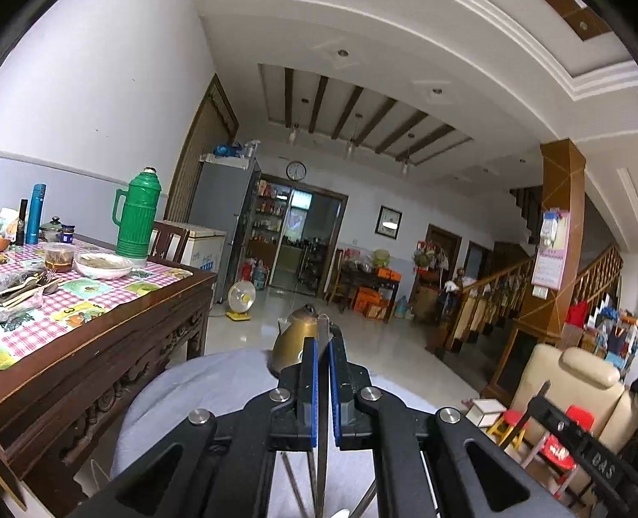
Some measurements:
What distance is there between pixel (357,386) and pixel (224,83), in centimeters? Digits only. 350.7
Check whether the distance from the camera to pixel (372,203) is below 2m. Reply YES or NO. NO.
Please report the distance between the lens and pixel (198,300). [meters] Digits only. 0.818
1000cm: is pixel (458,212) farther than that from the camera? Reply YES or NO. NO.
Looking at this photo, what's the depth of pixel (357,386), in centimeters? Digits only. 8.0
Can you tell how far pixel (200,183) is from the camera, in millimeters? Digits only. 2762
